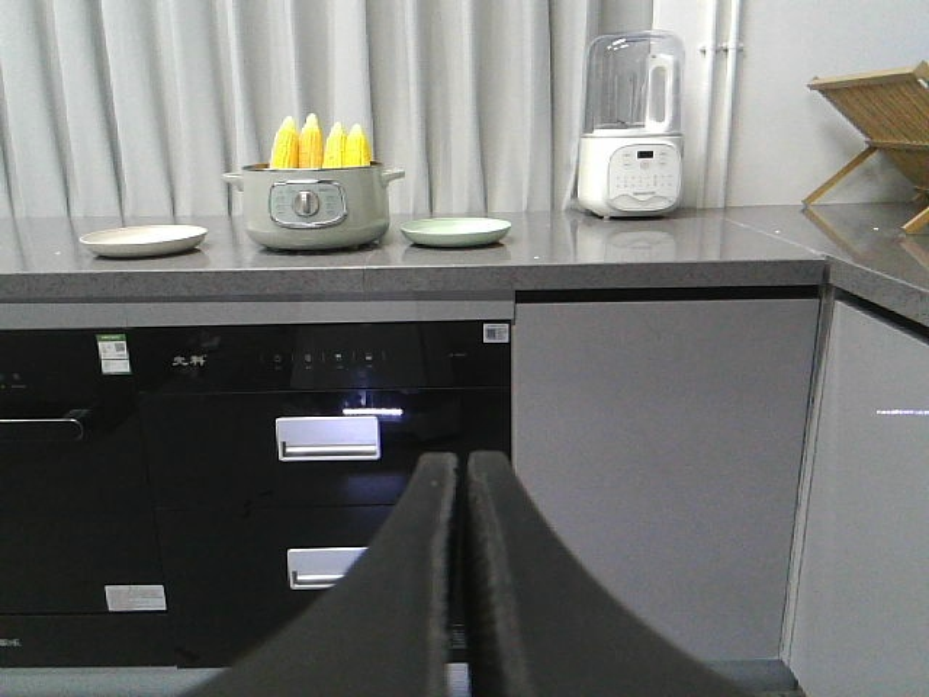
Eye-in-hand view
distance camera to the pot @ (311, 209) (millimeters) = 1121
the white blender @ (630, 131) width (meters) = 0.210
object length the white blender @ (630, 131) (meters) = 0.363
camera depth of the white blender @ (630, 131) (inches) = 57.5
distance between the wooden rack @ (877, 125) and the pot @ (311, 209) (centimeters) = 114.1
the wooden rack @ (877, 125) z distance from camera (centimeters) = 146.0
